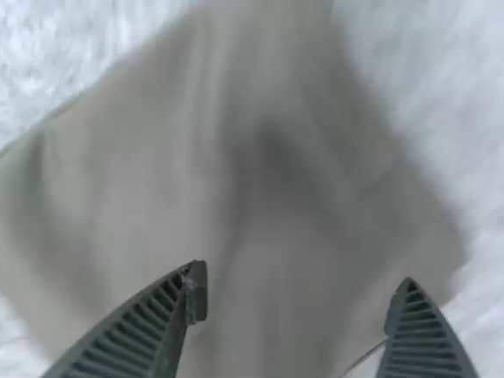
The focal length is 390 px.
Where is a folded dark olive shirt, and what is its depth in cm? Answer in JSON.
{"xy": [234, 148], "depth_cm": 16.9}
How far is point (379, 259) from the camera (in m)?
0.179
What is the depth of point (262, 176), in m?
0.171
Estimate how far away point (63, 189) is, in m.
0.167
